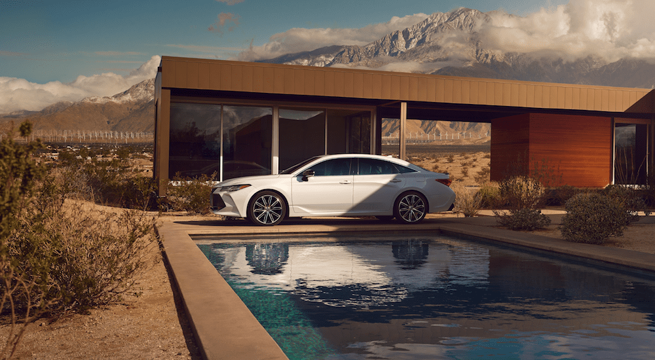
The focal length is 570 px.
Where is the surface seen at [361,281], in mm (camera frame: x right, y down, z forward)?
(391, 1150, 6422)

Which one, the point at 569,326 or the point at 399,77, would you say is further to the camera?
the point at 399,77

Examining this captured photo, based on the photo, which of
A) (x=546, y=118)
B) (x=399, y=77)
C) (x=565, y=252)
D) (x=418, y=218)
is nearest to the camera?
(x=565, y=252)

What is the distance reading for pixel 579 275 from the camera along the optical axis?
698 centimetres

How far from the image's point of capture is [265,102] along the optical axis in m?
16.8

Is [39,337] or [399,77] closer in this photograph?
[39,337]

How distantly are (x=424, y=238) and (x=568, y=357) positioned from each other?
6.65 meters

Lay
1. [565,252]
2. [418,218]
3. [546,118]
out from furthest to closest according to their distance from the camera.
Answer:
[546,118]
[418,218]
[565,252]

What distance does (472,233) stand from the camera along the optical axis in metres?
10.4

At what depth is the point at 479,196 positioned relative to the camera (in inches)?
618

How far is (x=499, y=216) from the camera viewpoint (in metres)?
12.1

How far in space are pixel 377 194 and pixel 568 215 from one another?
373 centimetres

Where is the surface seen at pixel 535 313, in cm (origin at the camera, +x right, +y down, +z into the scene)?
(185, 119, 503)

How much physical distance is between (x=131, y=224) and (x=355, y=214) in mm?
6832

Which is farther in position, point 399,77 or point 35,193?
point 399,77

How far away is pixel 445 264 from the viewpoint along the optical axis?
25.0ft

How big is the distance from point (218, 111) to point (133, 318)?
12417mm

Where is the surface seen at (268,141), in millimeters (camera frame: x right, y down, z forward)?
(-1752, -1145, 16891)

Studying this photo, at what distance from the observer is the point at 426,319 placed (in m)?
4.79

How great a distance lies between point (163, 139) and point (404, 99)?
6.76 m

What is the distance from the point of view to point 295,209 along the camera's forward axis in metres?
11.4

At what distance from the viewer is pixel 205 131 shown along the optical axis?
16.4 m

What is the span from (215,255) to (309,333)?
417 centimetres
